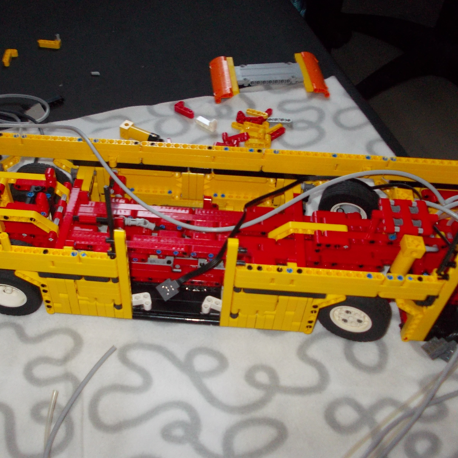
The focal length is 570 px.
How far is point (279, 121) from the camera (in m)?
0.726
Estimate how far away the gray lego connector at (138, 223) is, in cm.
54.1
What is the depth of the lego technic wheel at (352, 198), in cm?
59.2
